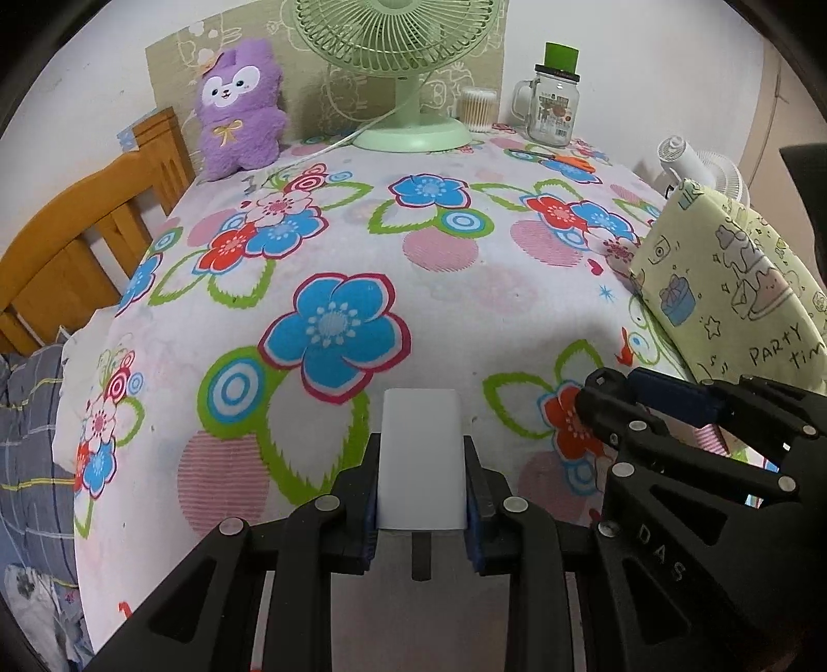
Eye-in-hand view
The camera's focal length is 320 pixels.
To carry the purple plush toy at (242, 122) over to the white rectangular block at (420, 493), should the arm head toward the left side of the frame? No.
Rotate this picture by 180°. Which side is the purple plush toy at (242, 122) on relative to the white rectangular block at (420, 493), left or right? Right.
